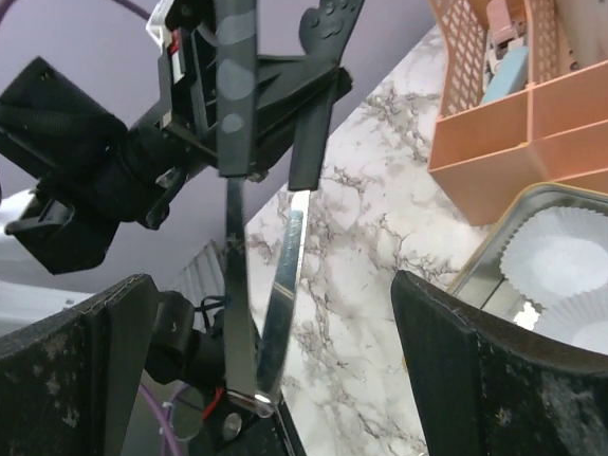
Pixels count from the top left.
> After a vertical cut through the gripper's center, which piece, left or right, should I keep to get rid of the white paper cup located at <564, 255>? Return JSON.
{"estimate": "left"}
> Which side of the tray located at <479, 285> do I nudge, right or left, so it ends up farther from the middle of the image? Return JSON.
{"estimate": "left"}
